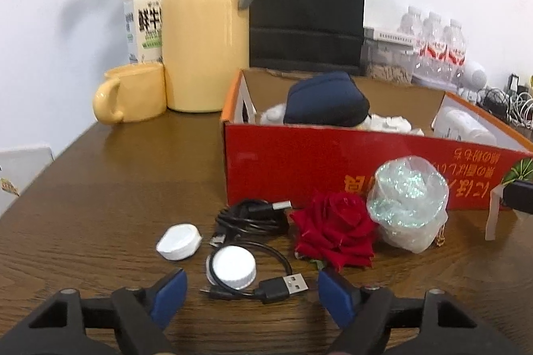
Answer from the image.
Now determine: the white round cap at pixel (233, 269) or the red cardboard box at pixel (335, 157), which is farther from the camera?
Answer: red cardboard box
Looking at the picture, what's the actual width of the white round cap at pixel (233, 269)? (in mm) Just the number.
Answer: 28
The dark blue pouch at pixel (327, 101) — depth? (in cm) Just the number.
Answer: 21.7
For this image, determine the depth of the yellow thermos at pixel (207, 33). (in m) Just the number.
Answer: 0.375
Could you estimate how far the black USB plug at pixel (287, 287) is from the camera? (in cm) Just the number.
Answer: 16.4
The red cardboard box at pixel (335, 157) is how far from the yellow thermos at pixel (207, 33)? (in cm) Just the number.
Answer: 29.6
